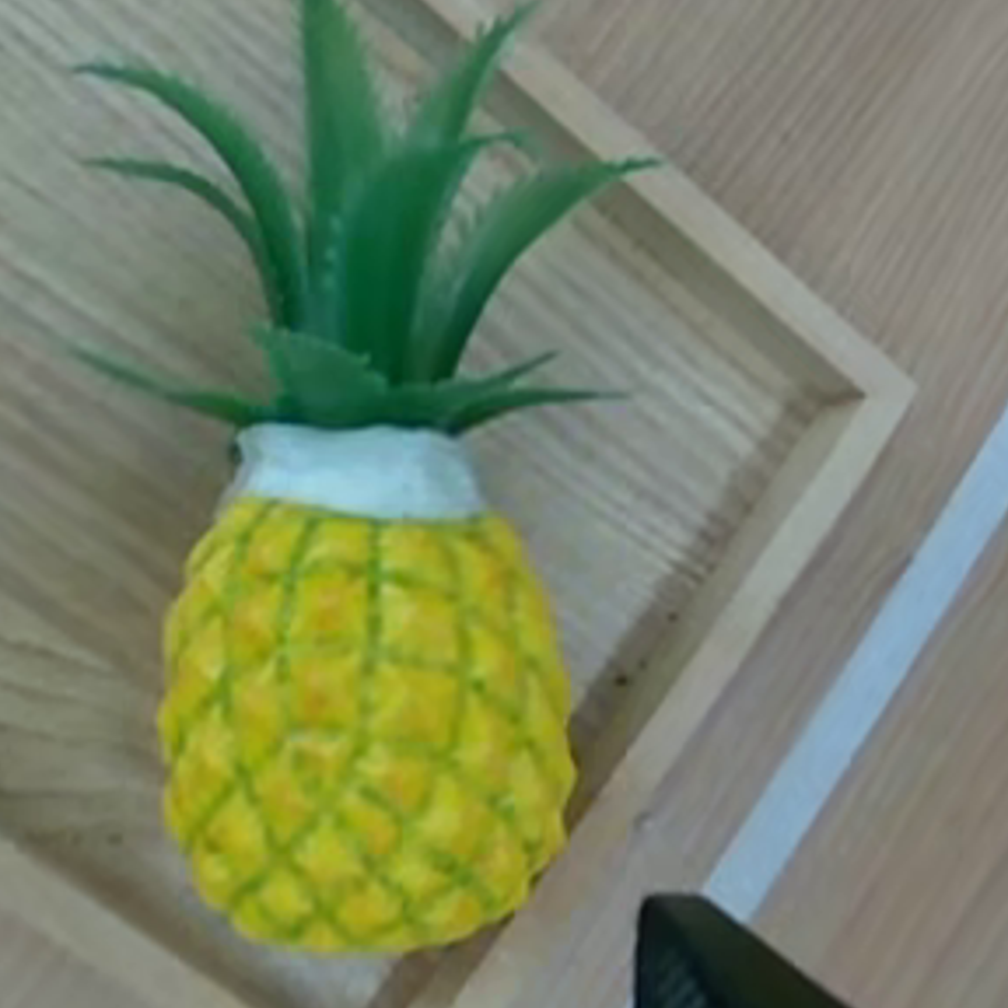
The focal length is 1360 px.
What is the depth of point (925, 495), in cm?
26.6
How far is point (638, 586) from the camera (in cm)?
24.2
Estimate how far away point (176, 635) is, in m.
0.19
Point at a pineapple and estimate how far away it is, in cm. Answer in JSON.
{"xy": [369, 698], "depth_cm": 17.3}
